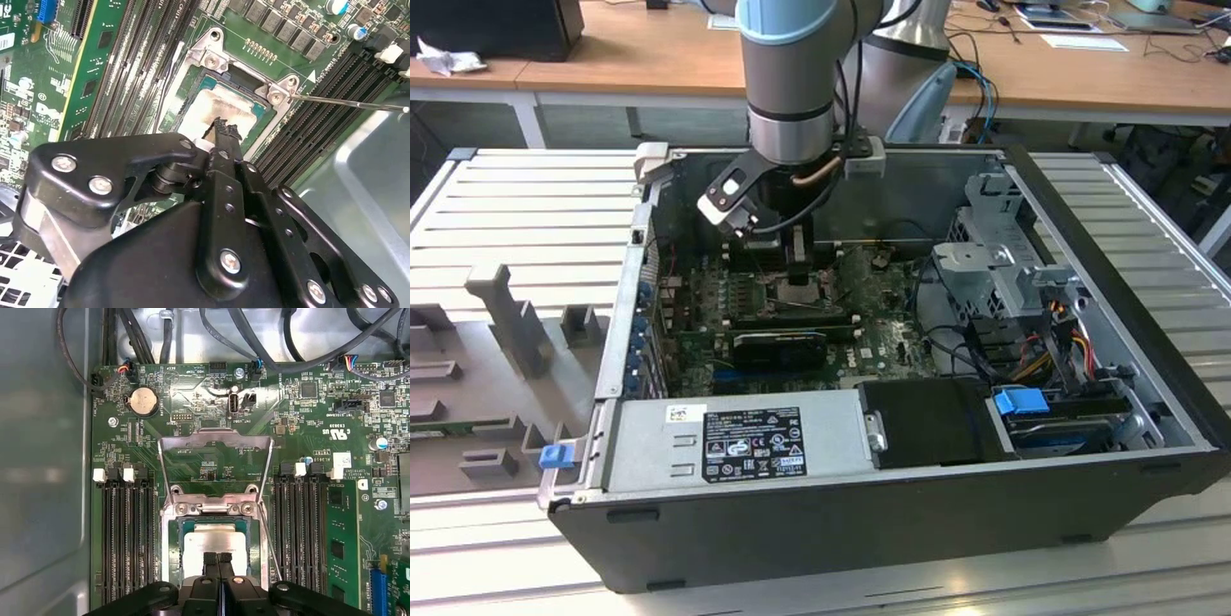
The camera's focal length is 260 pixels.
Question: How far away does point (319, 233) sit from the point where this was shot in centimeters? Just the number.
Answer: 10.1

Question: What's the as-the-crow-flies distance from point (215, 179) to point (231, 201) in centimeters? Just the number.
Answer: 1.2

Question: Tell which is farther away: point (196, 184) or point (236, 109).
Answer: point (236, 109)

Question: Find the distance between point (154, 68) and the camera. I need it in centimeters. Just the number.
Answer: 15.5

Question: How far is point (231, 201) from where the picture was taken in centimeters? Just the number.
Answer: 8.6

Question: Give the depth of point (39, 50) relative to the camera. I need it in centimeters. Just the number.
Answer: 15.0

Question: What's the distance to point (215, 179) from the camera position in centimeters? Just the number.
Answer: 9.4

Question: How far does point (154, 68) sit from point (319, 233) in centimeters? Just the number.
Answer: 12.6

